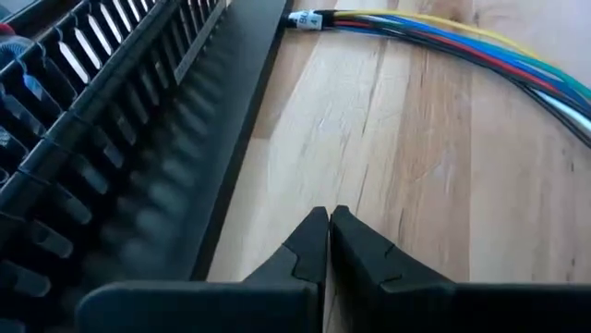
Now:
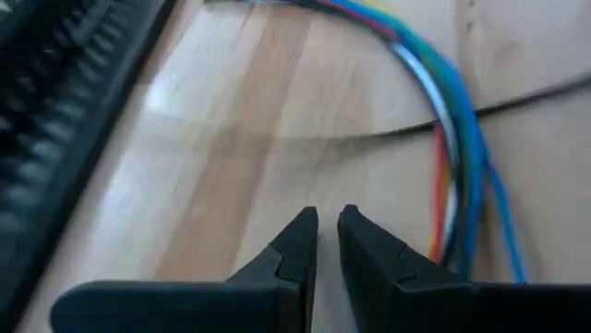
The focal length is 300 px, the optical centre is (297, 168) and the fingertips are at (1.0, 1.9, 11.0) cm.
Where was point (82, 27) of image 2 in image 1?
[182, 64]
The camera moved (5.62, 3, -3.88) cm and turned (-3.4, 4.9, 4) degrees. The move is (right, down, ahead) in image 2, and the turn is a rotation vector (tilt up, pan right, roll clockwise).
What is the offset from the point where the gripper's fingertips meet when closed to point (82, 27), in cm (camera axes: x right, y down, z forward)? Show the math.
Same point in image 1: (182, 64)
Lens distortion: small
With the camera's turn undone = (182, 64) rotated by (3.4, -4.9, -4) degrees = (140, 49)
Disparity in x = 140 - 82 = 58 px
Pixels from centre = 140 - 297 = -157 px
Depth = (focal length · move right - pixels from centre · move ahead) / disparity = (300 · 5.62 - (-157) · (-3.88)) / 58 = (1686 - 609.16) / 58 = 1076.84 / 58 = 18.6 cm
Right of the camera ≈ -13.5 cm
Down from the camera ≈ -8.9 cm
From the fingertips = (right, down, depth) - fingertips = (-13.5, -8.9, 18.6) - (1.0, 1.9, 11.0) = (-14.5, -10.8, 7.6) cm
Would closing now pinch that exact spot? no
